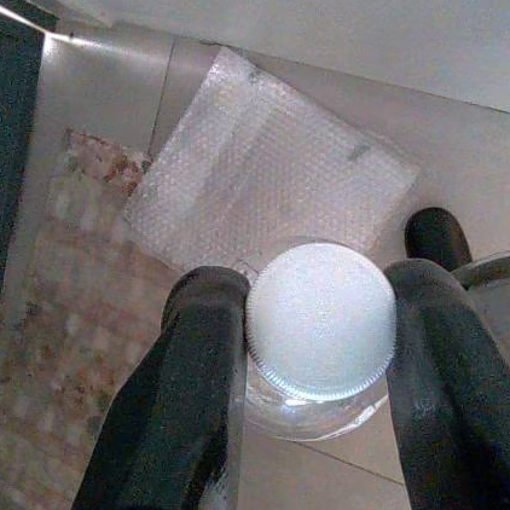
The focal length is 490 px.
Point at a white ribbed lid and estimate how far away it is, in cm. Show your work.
Pixel: (320, 302)
Opposite edges: (320, 243), (320, 400)
Apparent size = 400 - 243 = 157 px
Physical size ≈ 2.8 cm
Distance = focal length * physical size / apparent size = 490 * 2.8 / 157 = 8.7 cm
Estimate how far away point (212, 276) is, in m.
0.10
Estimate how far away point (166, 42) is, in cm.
66.7
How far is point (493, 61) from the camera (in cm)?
43.4
